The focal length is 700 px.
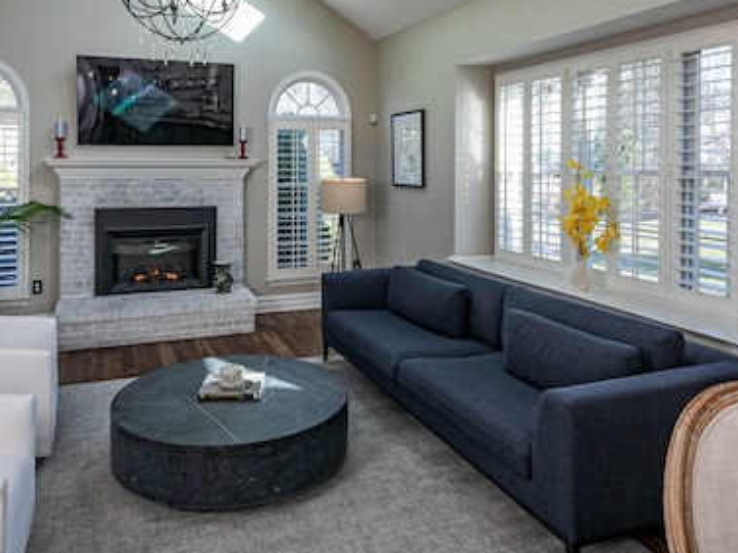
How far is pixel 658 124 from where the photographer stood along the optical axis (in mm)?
4011

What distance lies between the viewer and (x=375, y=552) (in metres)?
2.77

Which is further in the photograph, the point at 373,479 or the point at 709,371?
the point at 373,479

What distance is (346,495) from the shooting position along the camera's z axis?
3.24 meters

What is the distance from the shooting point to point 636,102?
4.17m

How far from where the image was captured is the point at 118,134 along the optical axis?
250 inches

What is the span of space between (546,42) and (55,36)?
4.29 m

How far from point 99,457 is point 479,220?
3503mm

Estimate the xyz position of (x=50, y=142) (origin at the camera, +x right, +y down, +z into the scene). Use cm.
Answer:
(-286, -121, 618)

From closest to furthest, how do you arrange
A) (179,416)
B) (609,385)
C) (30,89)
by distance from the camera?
(609,385), (179,416), (30,89)

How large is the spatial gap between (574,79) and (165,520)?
3.70 m

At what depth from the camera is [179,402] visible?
11.1ft

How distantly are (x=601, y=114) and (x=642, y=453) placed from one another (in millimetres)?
2591

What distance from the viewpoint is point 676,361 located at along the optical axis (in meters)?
3.01

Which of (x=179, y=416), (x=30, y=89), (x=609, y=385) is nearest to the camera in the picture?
(x=609, y=385)

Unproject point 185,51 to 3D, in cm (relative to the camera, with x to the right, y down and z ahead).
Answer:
(-177, -217, 663)

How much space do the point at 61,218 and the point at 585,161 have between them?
14.7 ft

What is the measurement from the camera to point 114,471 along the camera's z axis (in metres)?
3.23

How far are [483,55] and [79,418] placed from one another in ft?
12.3

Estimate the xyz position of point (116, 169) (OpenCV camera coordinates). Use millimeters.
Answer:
(-2311, -982, 6323)

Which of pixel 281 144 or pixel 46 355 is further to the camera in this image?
pixel 281 144

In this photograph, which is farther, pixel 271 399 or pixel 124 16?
pixel 124 16

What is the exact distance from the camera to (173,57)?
6.57 m
